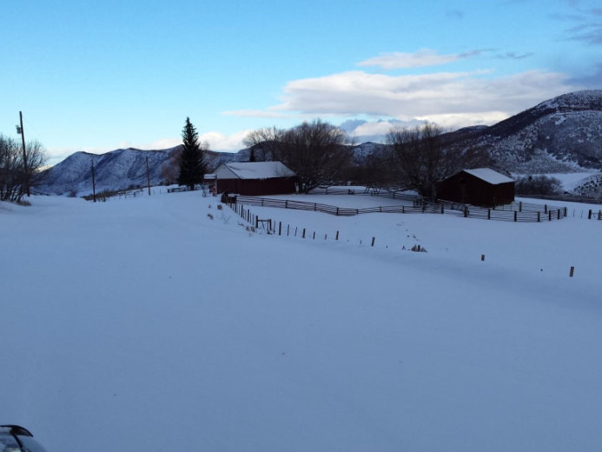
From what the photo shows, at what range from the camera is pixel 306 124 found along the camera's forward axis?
196 feet

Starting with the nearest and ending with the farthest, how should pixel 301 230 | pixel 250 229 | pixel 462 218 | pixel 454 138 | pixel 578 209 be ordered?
pixel 250 229 < pixel 301 230 < pixel 462 218 < pixel 578 209 < pixel 454 138

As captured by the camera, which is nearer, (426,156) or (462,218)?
(462,218)

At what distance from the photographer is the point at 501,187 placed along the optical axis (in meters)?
47.2

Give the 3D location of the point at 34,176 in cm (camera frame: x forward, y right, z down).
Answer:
(4528, -2723, -500)

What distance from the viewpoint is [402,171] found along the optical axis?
50957 mm

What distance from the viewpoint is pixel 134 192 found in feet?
224

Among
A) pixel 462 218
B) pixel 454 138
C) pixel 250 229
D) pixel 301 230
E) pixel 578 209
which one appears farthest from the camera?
pixel 454 138

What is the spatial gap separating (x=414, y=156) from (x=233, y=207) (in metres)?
22.2

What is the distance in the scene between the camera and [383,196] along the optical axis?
5532 cm

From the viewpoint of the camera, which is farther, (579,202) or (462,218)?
(579,202)

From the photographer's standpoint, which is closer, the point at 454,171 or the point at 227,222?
the point at 227,222

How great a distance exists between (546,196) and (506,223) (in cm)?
3119

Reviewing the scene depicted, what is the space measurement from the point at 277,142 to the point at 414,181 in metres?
23.9

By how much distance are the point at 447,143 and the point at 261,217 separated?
28.0 meters

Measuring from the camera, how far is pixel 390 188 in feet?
199

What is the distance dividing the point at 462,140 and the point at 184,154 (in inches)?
1621

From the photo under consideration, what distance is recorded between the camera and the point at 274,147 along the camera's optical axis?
70.4 meters

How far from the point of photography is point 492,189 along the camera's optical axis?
46.0 m

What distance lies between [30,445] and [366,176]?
63589 mm

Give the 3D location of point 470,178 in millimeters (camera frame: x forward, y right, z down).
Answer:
(47501, 18015, -5024)

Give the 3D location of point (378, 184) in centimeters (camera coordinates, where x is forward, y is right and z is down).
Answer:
(5573, 966, -514)

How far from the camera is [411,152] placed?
50.7 meters
